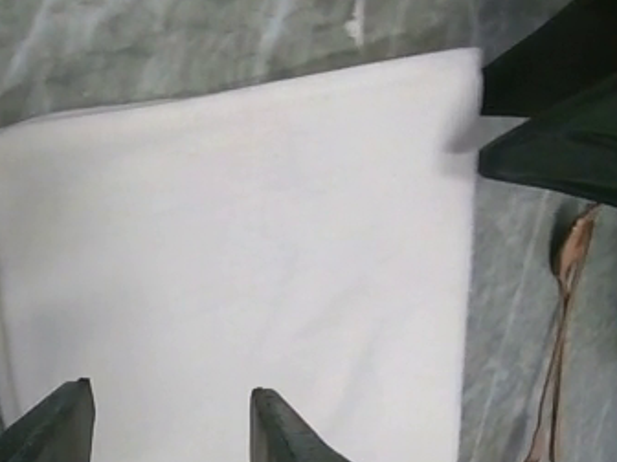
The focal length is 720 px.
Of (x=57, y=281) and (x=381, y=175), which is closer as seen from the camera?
(x=57, y=281)

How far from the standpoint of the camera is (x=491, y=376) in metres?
0.462

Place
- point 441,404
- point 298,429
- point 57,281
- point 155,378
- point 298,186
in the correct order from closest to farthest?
point 298,429 → point 57,281 → point 155,378 → point 298,186 → point 441,404

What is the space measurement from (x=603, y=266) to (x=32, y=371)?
463 millimetres

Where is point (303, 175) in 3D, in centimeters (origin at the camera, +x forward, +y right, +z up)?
(30.3, -0.3, 2.2)

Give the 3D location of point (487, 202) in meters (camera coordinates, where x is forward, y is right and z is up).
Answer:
(0.422, 0.097, 0.014)

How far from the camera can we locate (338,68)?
1.020 ft

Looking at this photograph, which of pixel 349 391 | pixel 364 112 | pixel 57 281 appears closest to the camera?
pixel 57 281

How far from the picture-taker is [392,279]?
0.362 metres

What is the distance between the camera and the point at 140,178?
9.48 inches

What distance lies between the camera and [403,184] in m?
0.357

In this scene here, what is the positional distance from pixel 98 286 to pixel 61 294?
0.014 m

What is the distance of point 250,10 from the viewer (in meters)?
0.269

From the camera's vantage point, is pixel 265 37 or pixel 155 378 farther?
pixel 265 37

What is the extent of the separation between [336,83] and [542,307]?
0.857 ft

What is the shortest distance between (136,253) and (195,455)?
3.40 inches

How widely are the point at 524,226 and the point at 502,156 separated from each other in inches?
6.38

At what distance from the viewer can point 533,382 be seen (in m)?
0.511

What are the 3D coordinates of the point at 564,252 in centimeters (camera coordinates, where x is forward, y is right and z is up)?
(49.2, 16.2, -1.5)

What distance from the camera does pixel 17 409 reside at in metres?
0.214

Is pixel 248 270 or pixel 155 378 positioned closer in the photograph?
pixel 155 378

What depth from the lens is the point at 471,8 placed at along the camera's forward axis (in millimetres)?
379

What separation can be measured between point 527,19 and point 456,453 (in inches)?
9.61
